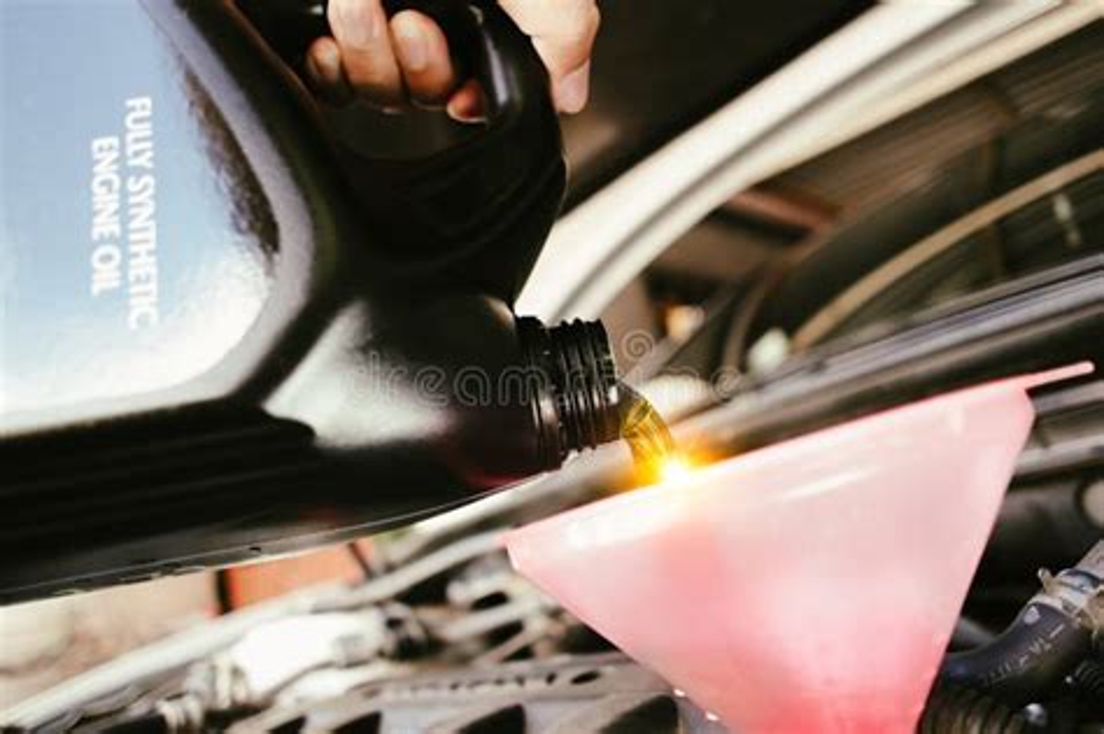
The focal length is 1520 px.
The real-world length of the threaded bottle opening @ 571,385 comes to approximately 0.040 meters.
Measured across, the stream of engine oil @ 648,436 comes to 0.013 meters.
